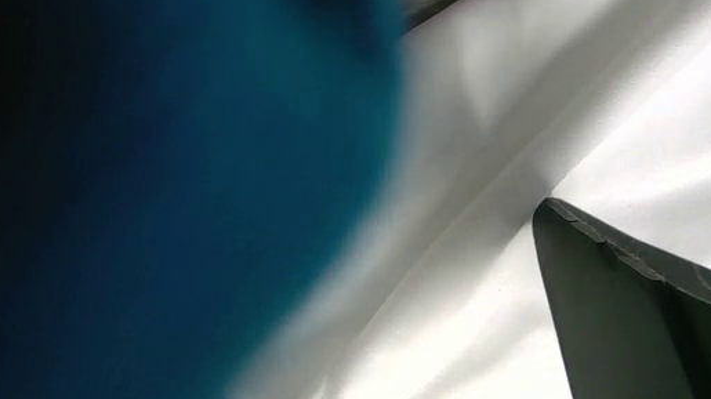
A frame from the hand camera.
[request] You're trying to reach the cloth located at (634, 75). Move left or right?
[reply] Confirmed: right.
[request] Approach-axis distance from fingertips to the cloth located at (634, 75), please.
[reply] Close to 1.7 cm.
